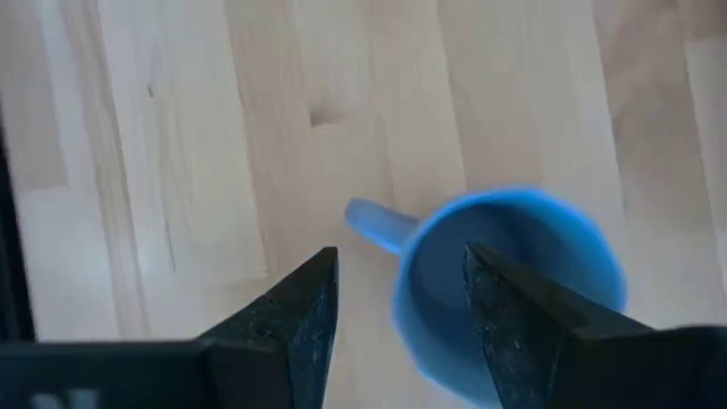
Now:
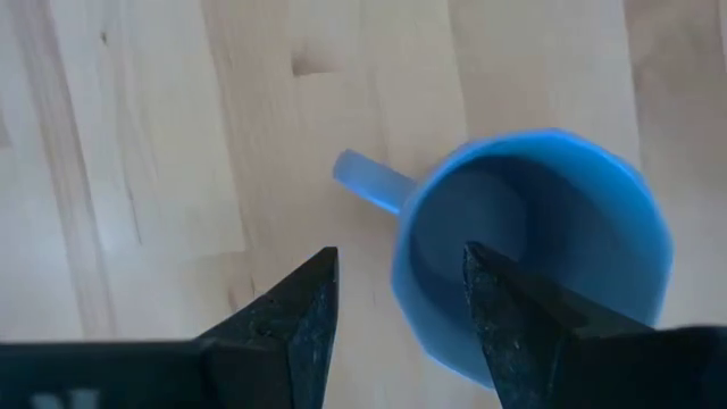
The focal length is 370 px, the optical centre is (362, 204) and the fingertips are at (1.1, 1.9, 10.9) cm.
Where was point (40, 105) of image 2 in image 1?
[94, 146]
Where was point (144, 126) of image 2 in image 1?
[182, 167]
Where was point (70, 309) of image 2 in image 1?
[111, 324]
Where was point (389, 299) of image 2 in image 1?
[390, 327]
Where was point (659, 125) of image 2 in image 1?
[640, 173]
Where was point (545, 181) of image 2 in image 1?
[529, 227]
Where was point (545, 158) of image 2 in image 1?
[524, 211]
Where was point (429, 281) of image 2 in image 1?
[429, 308]
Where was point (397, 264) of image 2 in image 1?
[399, 294]
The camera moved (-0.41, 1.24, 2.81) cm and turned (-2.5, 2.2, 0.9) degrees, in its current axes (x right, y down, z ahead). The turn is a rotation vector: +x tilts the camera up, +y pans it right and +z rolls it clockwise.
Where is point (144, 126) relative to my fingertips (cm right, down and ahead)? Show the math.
Match in image 1: (182, 167)
Lens distortion: small
Corrected for the turn = (182, 167) rotated by (2.5, -2.2, -0.9) degrees = (162, 153)
Shift in y = 153 - 126 = 27 px
Pixels from centre = 153 - 204 = -51 px
Depth = (focal length × move down - pixels from centre × move ahead) / shift = (370 × 1.24 - (-51) × 2.81) / 27 = (458.8 - (-143.31)) / 27 = 602.11 / 27 = 22.3 cm
Right of the camera = (x - centre x) × depth / focal length = (144 - 362) × 22.3 / 370 = -13.1 cm
Down from the camera = (y - centre y) × depth / focal length = (126 - 204) × 22.3 / 370 = -4.7 cm
Offset = (right, down, depth) - fingertips = (-13.1, -4.7, 22.3) - (1.1, 1.9, 10.9) = (-14.2, -6.6, 11.4) cm
Would the fingertips close on that exact spot? no
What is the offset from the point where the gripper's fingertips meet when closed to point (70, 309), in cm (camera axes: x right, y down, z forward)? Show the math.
Match in image 1: (111, 324)
Lens distortion: small
Corrected for the turn = (111, 324) rotated by (2.5, -2.2, -0.9) degrees = (95, 313)
Shift in x = 95 - 70 = 25 px
Pixels from centre = 95 - 362 = -267 px
Depth = (focal length × move right - pixels from centre × move ahead) / shift = (370 × (-0.41) - (-267) × 2.81) / 25 = (-151.7 - (-750.27)) / 25 = 598.57 / 25 = 23.9 cm
Right of the camera ≈ -19.0 cm
Down from the camera ≈ 6.9 cm
Offset = (right, down, depth) - fingertips = (-19.0, 6.9, 23.9) - (1.1, 1.9, 10.9) = (-20.1, 5.0, 13.0) cm
Would the fingertips close on that exact spot? no
